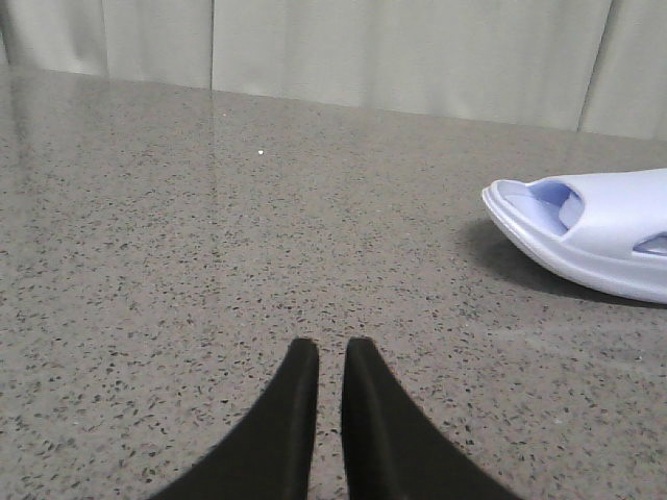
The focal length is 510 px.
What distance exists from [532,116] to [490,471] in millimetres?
510

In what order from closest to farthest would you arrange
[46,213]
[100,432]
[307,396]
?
1. [307,396]
2. [100,432]
3. [46,213]

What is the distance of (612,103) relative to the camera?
0.597 m

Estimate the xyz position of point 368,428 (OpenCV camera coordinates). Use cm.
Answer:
(0.5, 3.1, 7.9)

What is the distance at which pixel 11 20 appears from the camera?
1.882ft

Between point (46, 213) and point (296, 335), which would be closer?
point (296, 335)

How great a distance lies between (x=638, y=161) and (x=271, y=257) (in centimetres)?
42.2

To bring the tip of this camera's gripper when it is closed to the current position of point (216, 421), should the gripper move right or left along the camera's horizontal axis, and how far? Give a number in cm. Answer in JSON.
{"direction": "left", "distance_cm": 4.3}

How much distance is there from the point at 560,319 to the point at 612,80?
17.01 inches

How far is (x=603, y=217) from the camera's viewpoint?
26.6 centimetres

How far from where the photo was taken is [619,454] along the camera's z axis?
19.4 centimetres

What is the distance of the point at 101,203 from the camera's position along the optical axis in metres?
0.328

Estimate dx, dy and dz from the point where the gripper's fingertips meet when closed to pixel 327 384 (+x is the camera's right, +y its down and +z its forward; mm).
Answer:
(-2, 30, 93)

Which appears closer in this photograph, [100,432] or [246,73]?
[100,432]

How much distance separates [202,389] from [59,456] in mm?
51

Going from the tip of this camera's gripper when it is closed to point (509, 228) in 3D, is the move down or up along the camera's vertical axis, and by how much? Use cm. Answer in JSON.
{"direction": "up", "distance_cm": 3.3}

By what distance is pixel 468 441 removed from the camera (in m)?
0.192

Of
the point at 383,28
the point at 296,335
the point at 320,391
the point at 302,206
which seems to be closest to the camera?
the point at 320,391

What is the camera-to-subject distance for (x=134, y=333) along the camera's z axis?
22.5cm

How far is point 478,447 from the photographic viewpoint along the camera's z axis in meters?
0.190

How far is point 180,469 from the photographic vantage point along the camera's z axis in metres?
0.170

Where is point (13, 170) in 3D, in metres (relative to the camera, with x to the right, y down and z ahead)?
(-0.222, -0.041, 0.359)

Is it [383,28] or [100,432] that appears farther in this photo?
[383,28]

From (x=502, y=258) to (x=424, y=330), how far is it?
0.315ft

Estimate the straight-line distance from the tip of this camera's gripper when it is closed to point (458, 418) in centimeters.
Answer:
10.6

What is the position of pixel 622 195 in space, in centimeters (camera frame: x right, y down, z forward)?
(15.5, -1.8, 27.8)

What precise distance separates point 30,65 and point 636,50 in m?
0.680
